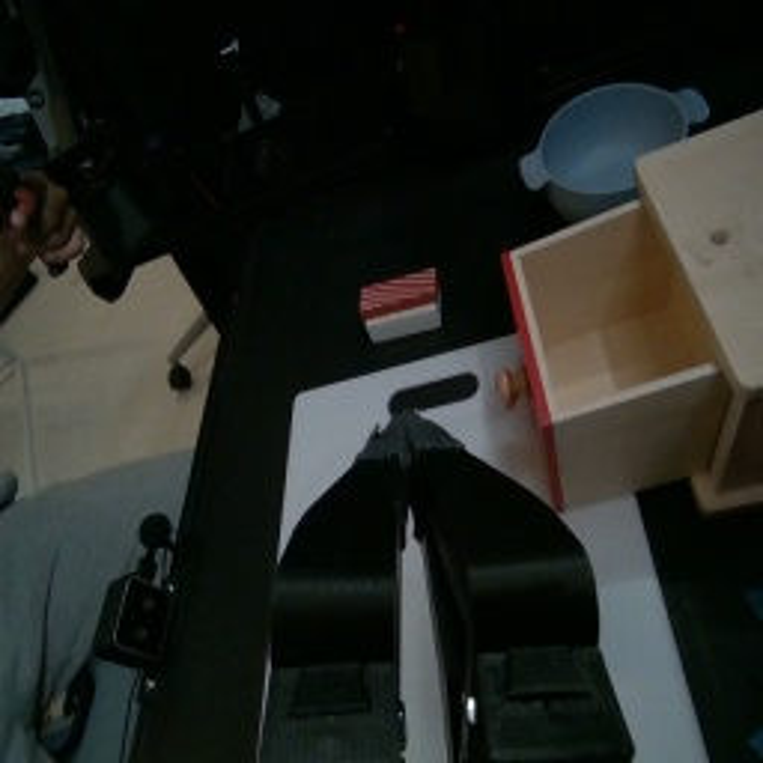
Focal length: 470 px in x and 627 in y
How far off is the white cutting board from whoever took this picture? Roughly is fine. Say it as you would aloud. Sixteen inches
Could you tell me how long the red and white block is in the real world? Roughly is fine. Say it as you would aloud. Three inches
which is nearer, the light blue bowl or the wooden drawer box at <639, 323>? The wooden drawer box
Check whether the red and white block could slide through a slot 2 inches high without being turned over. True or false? True
